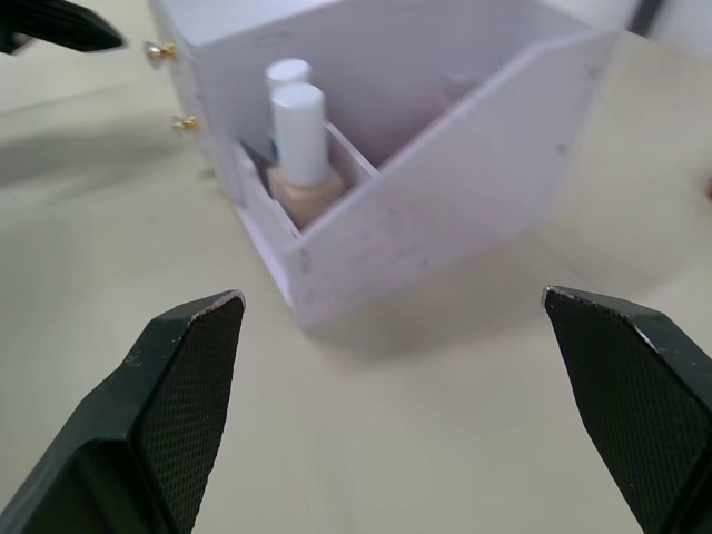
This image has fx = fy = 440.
Seen from the camera, point (204, 349) lies at a depth of 3.0 in.
From the lens, point (678, 451) is about 2.4 in away.
From the viewpoint of this photo, point (233, 219) is 12.7 in away.
The distance between the camera and point (213, 450) comes out to 3.1 in.
In this image, the depth of point (501, 256) is roughly 12.0 in.
From point (213, 450) to point (501, 256) it is 10.3 in.
